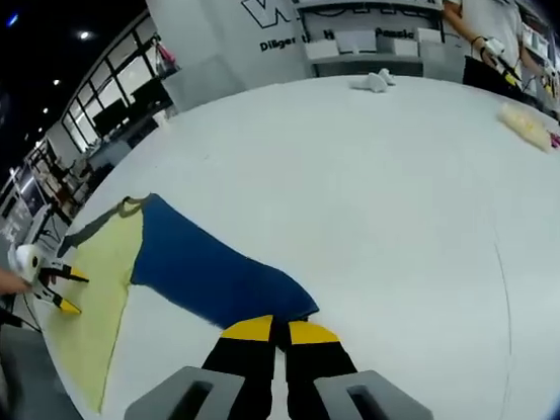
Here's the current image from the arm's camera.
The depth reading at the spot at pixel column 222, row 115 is 0.683 m.
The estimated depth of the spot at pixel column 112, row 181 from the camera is 0.641 m.
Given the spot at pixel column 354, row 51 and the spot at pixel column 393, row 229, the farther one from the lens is the spot at pixel column 354, row 51.
